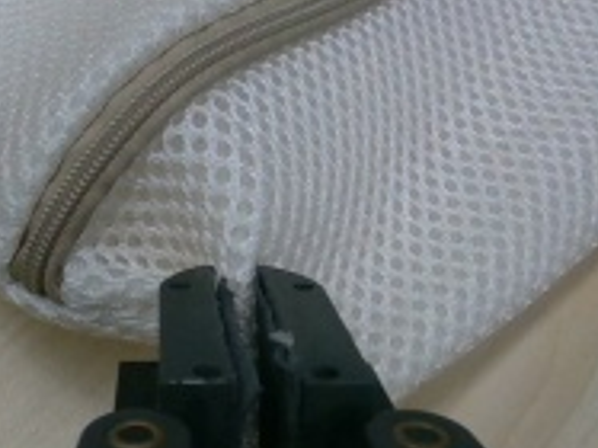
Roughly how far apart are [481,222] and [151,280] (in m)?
0.062

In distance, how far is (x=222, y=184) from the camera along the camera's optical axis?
0.353 feet

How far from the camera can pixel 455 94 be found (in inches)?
5.90

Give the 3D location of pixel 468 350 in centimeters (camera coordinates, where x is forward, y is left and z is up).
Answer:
(12.6, -2.9, -2.2)

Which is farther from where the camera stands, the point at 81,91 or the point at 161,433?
the point at 81,91

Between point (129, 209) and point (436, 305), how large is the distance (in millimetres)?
53

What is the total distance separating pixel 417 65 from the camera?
148 millimetres

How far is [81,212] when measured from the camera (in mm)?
103

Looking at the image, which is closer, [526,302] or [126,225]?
[126,225]

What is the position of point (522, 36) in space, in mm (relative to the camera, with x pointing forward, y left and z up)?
(166, -48, 40)

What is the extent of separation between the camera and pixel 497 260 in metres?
0.130

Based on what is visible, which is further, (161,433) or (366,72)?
(366,72)

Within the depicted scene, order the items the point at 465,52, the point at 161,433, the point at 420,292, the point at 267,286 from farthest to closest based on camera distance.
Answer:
the point at 465,52 > the point at 420,292 > the point at 267,286 > the point at 161,433

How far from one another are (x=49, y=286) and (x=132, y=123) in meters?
0.028

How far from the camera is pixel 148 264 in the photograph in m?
0.108

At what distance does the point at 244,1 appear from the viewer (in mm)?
125

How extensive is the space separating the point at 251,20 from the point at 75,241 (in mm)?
50

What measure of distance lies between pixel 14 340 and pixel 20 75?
0.161ft

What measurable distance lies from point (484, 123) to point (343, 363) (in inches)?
3.27

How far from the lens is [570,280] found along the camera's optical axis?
6.02 inches

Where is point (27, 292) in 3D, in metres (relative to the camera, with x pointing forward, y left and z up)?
(0.101, 0.042, -0.010)

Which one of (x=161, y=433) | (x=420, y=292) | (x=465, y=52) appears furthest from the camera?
(x=465, y=52)

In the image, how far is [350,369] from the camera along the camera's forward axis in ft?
0.256
